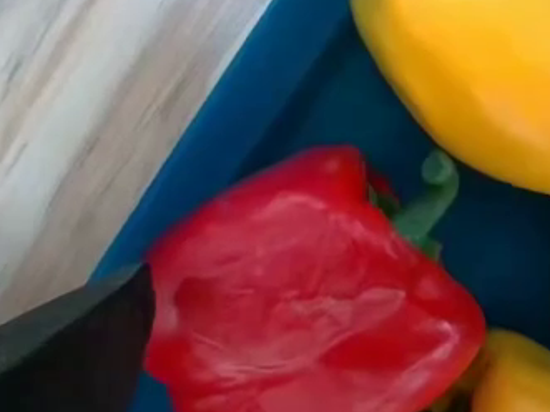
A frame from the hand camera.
Q1. Hey, if I want the gripper to keep clear of the red bell pepper, should it head down or up in the picture?
A1. up

Q2. Would you say the claw sits to the left of the red bell pepper? True or false?
A2. False

